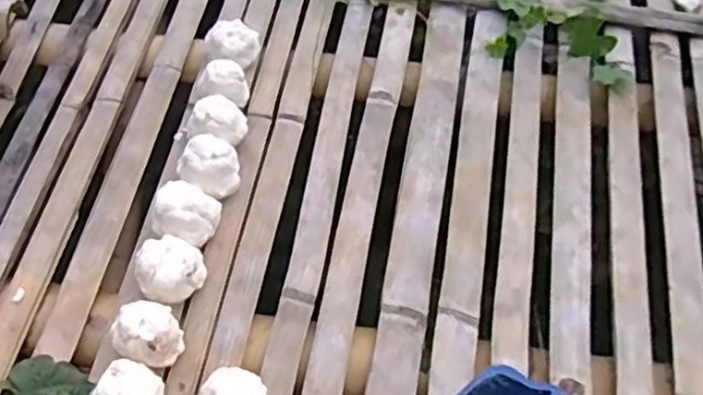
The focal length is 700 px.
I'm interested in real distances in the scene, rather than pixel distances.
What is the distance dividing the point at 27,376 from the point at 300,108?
1.557 ft

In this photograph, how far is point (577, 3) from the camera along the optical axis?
41.61 inches

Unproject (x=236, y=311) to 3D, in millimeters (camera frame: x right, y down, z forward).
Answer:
(-131, 127, 770)

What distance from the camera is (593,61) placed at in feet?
3.279

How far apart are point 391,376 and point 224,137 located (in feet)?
1.099

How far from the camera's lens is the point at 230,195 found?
0.838 m

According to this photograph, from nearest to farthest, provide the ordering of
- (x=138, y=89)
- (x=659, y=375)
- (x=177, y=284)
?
(x=177, y=284), (x=659, y=375), (x=138, y=89)

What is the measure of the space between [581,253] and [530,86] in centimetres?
24.4

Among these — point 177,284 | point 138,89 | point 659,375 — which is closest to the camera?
point 177,284

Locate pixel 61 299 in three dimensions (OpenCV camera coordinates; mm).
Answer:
(-328, 117, 745)

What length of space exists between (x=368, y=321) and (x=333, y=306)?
1.60 inches

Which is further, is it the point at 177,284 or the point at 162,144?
the point at 162,144

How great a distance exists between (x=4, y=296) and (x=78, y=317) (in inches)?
3.53

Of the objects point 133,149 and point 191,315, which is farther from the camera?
point 133,149

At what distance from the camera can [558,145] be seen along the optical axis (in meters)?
0.944

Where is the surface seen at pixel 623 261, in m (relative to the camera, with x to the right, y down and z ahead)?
(0.292, 0.070, 0.859)

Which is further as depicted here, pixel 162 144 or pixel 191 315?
pixel 162 144

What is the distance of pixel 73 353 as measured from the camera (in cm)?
71.5

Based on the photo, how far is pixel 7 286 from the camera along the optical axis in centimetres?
73.7

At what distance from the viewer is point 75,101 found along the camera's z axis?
893mm

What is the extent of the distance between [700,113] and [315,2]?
521 mm

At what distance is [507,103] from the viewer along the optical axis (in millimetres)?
967

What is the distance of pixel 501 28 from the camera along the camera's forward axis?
102.7 centimetres
